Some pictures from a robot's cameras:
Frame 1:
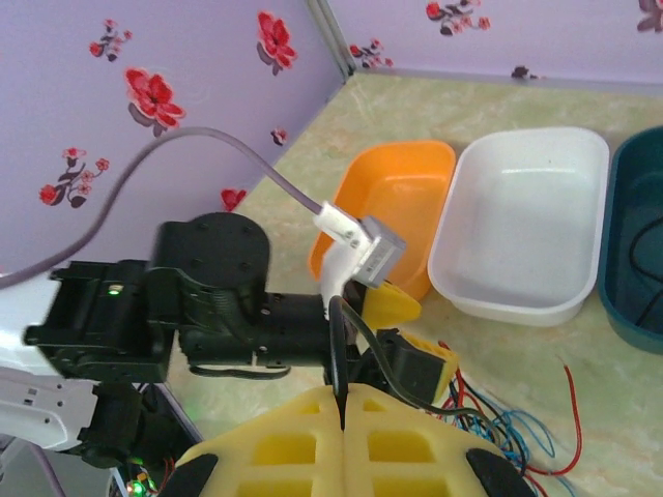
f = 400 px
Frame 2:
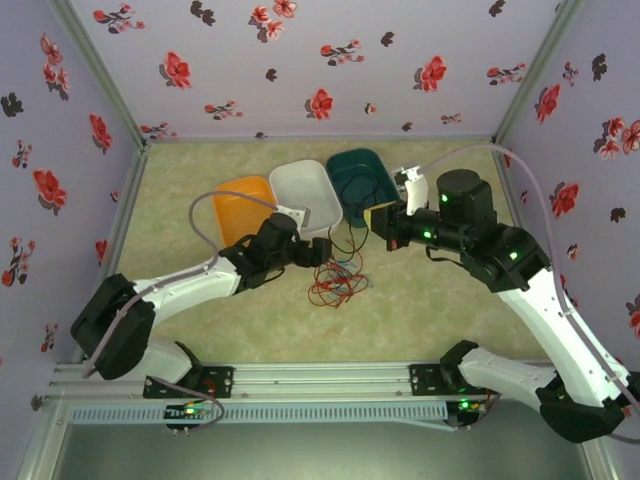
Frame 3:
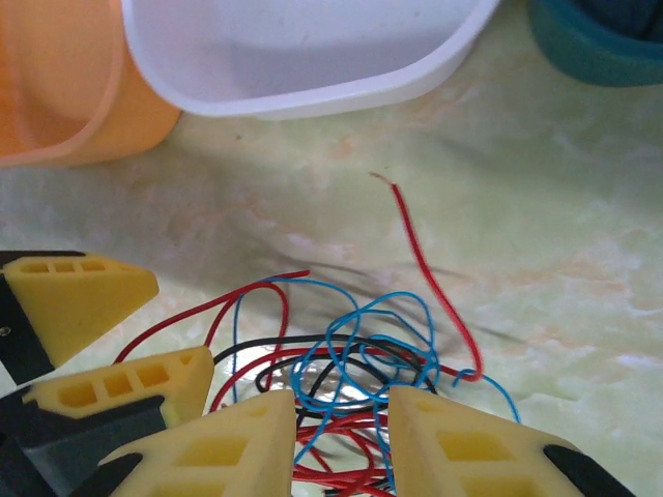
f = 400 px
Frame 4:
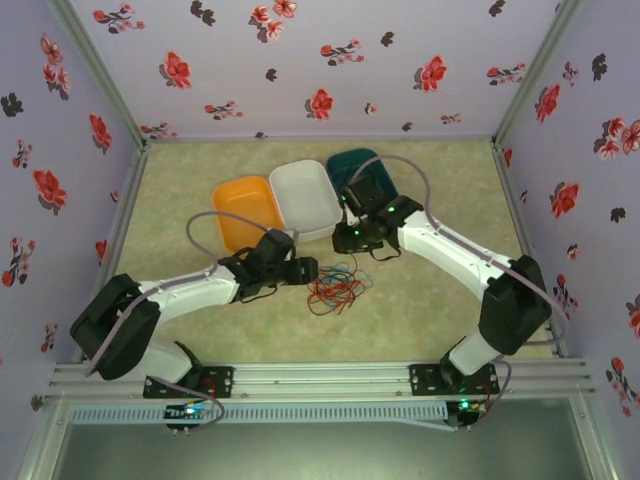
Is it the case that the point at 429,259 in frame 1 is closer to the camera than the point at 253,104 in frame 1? yes
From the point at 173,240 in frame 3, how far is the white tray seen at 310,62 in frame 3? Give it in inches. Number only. 5.4
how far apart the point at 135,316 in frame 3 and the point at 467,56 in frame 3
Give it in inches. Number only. 10.0
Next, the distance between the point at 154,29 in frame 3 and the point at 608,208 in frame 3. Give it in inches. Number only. 9.0
